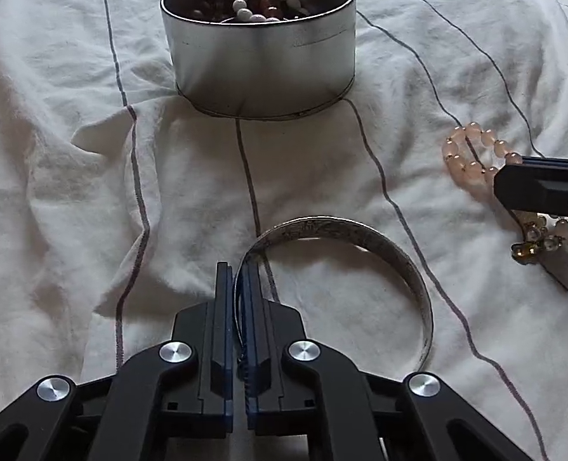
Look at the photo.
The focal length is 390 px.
depth reading for the point at x=115, y=336: 10.1cm
camera depth of the point at x=297, y=258: 13.3cm
3D dist the point at x=150, y=160 to the point at x=115, y=336: 6.1cm
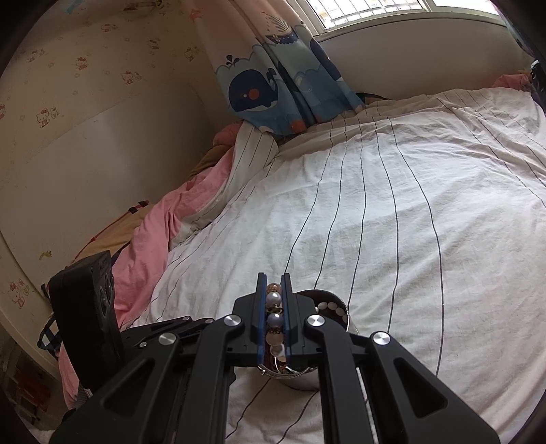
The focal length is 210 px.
depth reading for the point at x=389, y=386: 4.2cm
camera depth of the point at x=226, y=242: 44.5cm
3D dist the point at x=389, y=386 to the point at x=105, y=267: 15.4cm
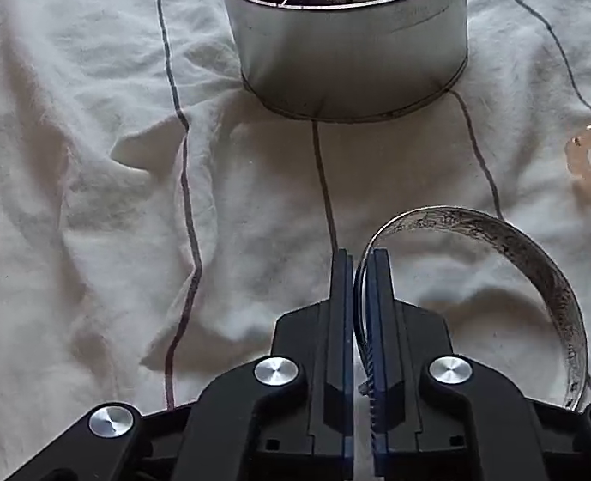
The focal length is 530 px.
depth reading for the point at x=388, y=23: 15.7cm
camera depth of the point at x=398, y=155: 17.5cm
3D dist the point at x=582, y=404 to the point at x=271, y=247: 10.0cm
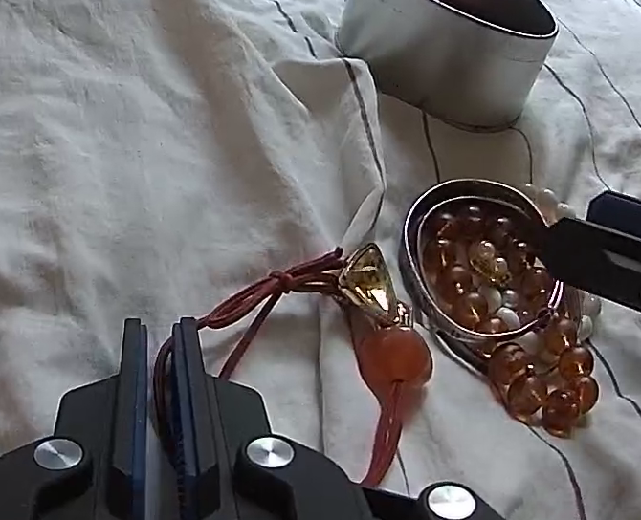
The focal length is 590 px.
depth reading for the point at x=8, y=203: 12.9cm
camera depth of the point at x=282, y=359: 13.7cm
3D dist the point at x=8, y=203 to the point at x=380, y=226: 11.0cm
